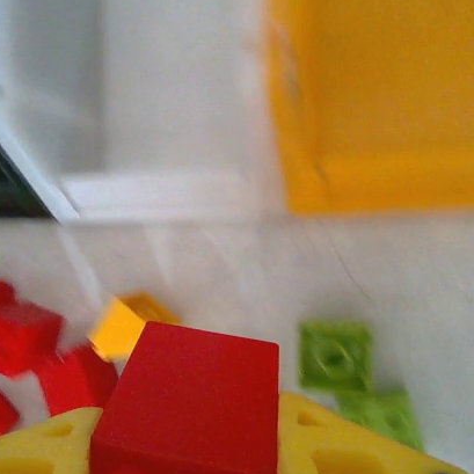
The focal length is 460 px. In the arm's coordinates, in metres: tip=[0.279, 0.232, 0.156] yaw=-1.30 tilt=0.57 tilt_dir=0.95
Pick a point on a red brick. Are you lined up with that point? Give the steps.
Red brick: at (189, 423)
Going straight down, the gripper lands at: (179, 428)
Gap right in the image ≈ 0.009 m
Gap up in the image ≈ 0.009 m
Image right, in the arm's axes = (cos(yaw), sin(yaw)) = (cos(-1.30), sin(-1.30)) = (0.267, -0.964)
Image up, in the arm's axes = (-sin(yaw), cos(yaw)) = (0.964, 0.267)
Move = gap right × image right + gap up × image up = 0.009 × (0.267, -0.964) + 0.009 × (0.964, 0.267) = (0.011, -0.006) m
New position = tip + move = (0.279, 0.232) + (0.011, -0.006) = (0.290, 0.226) m
Distance to move = √(0.011² + (-0.006)²) = 0.013 m
Lined up (within 0.02 m)? 0.013 < 0.02, so yes
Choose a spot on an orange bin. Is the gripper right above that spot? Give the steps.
Orange bin: at (409, 93)
Going straight down, the gripper lands at: (179, 428)
Gap right in the image ≈ 0.055 m
Gap up in the image ≈ 0.103 m
Image right, in the arm's axes = (cos(yaw), sin(yaw)) = (cos(-1.30), sin(-1.30)) = (0.267, -0.964)
Image up, in the arm's axes = (-sin(yaw), cos(yaw)) = (0.964, 0.267)
Move = gap right × image right + gap up × image up = 0.055 × (0.267, -0.964) + 0.103 × (0.964, 0.267) = (0.114, -0.026) m
New position = tip + move = (0.279, 0.232) + (0.114, -0.026) = (0.393, 0.206) m
Distance to move = √(0.114² + (-0.026)²) = 0.117 m
Lined up (within 0.02 m)? 0.117 ≥ 0.02, so no
